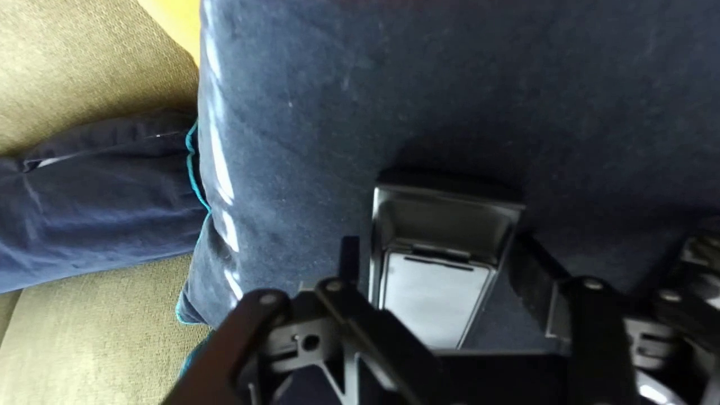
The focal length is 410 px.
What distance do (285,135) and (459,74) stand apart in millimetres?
65

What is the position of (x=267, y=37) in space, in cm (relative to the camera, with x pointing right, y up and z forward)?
(-3.1, 5.5, 13.4)

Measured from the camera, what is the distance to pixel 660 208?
0.455 feet

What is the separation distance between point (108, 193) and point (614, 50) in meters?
0.462

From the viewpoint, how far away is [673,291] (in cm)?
11.5

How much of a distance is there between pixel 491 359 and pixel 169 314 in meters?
0.498

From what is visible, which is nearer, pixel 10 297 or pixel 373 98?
pixel 373 98

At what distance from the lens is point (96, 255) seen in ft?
1.561

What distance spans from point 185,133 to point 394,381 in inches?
16.31

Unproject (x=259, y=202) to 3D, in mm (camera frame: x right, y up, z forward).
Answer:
(-45, 1, 178)

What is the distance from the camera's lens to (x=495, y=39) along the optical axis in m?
0.119

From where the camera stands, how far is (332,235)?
17.3 cm

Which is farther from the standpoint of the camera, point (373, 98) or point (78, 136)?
point (78, 136)

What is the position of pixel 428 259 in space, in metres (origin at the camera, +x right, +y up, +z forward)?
(0.021, -0.018, 0.134)

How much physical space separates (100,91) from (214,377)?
47.7 centimetres

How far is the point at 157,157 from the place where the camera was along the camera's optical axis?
431 mm

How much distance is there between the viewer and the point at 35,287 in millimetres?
592

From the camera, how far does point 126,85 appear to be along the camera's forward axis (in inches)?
17.72

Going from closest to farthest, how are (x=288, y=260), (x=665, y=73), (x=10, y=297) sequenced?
(x=665, y=73)
(x=288, y=260)
(x=10, y=297)

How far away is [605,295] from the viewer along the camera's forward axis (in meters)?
0.115

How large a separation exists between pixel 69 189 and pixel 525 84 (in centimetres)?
47.7

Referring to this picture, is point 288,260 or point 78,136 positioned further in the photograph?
point 78,136

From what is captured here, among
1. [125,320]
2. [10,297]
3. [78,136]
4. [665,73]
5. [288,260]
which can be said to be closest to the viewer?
[665,73]
